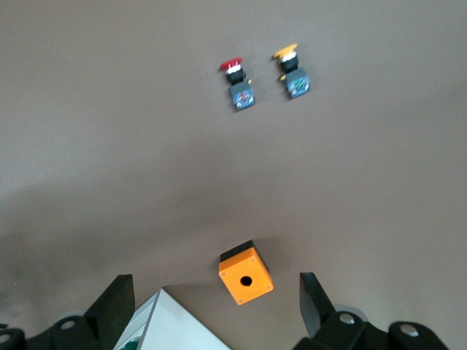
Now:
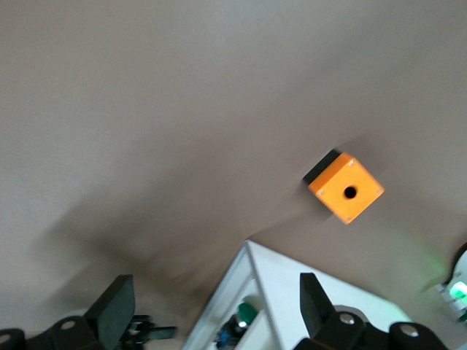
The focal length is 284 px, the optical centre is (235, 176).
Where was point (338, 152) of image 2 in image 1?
[251, 245]
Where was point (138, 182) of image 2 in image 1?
[90, 214]
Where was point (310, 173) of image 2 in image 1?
[226, 252]
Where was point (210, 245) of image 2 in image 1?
hidden
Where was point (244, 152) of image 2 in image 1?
[179, 219]
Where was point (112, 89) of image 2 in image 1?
[94, 142]
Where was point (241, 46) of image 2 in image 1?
[199, 144]
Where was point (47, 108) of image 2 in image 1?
[42, 139]
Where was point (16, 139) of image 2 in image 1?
[9, 152]
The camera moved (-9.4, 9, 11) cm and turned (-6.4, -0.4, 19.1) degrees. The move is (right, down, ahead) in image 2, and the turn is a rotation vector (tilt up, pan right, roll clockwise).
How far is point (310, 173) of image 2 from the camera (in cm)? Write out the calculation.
Same point in image 1: (226, 252)
Lens distortion: small
Without the rotation = (226, 252) rotated by (6.4, 0.4, -19.1) degrees = (248, 218)
Shift in x = 248 - 310 = -62 px
Pixels from centre = 248 - 235 = 13 px
Depth = (focal length × move right - pixels from centre × move ahead) / shift = (284 × (-9.4) - 13 × 11) / (-62) = (-2669.6 - 143) / (-62) = -2812.6 / (-62) = 45.4 cm
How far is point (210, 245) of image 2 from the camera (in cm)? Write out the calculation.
Same point in image 1: hidden, so can't triangulate
Estimated depth ≈ 48.7 cm
